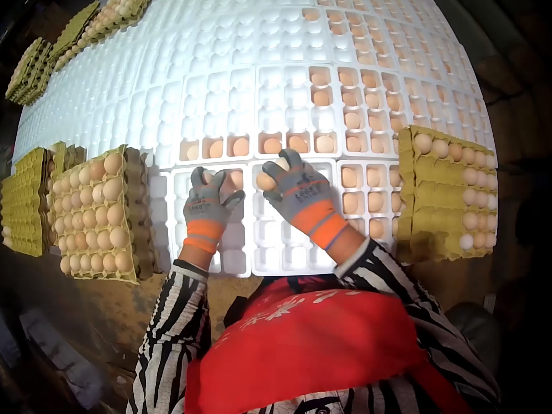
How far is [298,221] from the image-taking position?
0.342 meters

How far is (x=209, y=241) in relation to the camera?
0.369 metres

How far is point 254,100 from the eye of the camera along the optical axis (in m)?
0.451

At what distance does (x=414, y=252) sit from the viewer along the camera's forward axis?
0.355 meters

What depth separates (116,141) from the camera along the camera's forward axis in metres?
0.493

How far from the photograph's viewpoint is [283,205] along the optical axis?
14.05 inches

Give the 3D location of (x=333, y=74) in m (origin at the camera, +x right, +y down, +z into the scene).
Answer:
(0.132, -0.315, 0.437)

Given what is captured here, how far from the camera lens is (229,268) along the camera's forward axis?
1.627 feet

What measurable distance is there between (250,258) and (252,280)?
977 mm

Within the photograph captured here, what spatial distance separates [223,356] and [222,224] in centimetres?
23.1

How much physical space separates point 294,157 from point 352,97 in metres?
0.284

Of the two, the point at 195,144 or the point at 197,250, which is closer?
the point at 197,250

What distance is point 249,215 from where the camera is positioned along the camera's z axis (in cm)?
45.4

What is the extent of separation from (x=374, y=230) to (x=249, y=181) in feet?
0.977

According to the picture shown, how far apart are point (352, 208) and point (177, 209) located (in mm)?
399

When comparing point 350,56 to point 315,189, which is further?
point 350,56

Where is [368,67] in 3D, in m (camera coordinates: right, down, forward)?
(0.230, -0.358, 0.437)

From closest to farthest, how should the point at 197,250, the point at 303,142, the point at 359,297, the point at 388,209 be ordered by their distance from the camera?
the point at 359,297
the point at 197,250
the point at 388,209
the point at 303,142

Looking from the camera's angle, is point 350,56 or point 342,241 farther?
point 350,56

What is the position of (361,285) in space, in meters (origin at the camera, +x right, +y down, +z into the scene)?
(0.129, 0.118, 0.300)

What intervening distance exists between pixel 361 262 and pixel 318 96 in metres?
0.379

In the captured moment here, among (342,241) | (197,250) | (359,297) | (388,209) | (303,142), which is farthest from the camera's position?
(303,142)

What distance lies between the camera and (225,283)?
1.363 m
